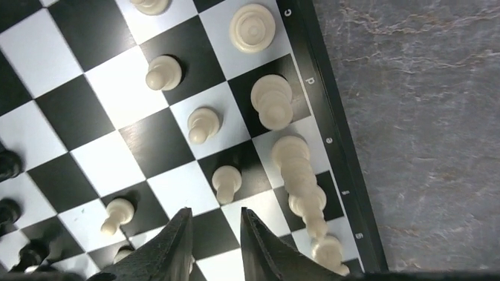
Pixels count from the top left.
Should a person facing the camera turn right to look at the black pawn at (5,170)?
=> yes
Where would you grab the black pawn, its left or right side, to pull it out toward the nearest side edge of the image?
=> left
